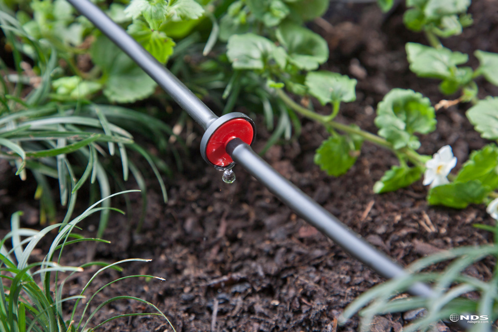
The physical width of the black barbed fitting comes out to 0.9 in.
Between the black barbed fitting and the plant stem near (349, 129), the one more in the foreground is the black barbed fitting.
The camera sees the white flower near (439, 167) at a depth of 9.1 in.
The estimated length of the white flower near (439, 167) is 0.9 in.
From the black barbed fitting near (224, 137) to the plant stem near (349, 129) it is 4.2 in.
